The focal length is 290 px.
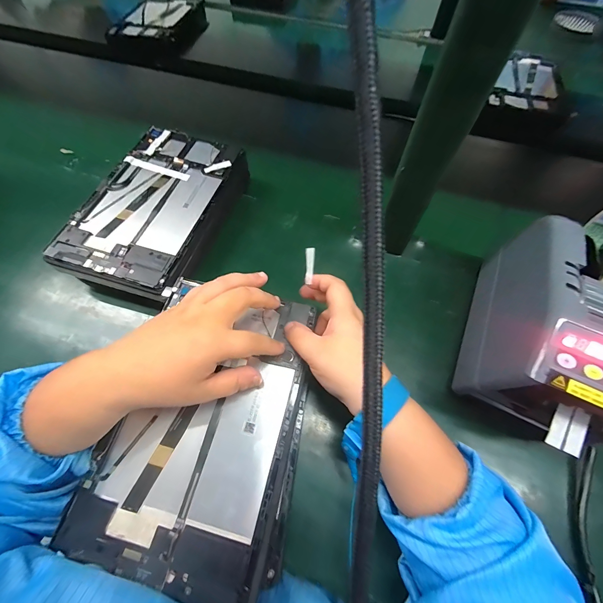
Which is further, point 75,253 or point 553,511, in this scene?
point 75,253

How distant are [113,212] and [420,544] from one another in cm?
44.1

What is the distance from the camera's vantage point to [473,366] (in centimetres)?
28.1

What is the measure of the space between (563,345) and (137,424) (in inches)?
12.98

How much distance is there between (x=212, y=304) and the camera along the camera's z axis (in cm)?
22.9

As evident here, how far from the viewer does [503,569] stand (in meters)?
0.17

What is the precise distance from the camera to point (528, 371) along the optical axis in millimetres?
205

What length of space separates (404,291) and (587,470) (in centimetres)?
24.0

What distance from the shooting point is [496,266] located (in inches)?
13.16

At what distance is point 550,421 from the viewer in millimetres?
218

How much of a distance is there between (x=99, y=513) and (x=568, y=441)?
0.35 m

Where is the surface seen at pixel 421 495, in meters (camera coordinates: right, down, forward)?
(0.085, 0.137, 0.205)

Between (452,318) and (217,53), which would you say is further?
(217,53)

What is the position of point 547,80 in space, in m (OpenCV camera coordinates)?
(0.505, -0.453, 0.596)

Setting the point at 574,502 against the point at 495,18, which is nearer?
the point at 495,18

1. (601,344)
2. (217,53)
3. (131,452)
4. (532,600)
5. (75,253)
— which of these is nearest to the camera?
(532,600)

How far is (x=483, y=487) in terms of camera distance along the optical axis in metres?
0.19

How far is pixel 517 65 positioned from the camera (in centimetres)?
61.8

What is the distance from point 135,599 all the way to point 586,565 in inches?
13.76

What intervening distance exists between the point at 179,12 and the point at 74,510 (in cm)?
104.3

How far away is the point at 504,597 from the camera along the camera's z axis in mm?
170

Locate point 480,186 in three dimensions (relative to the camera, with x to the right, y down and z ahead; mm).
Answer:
(613, -396, 996)

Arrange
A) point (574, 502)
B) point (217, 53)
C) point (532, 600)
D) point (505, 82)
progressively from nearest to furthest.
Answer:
point (532, 600) < point (574, 502) < point (505, 82) < point (217, 53)
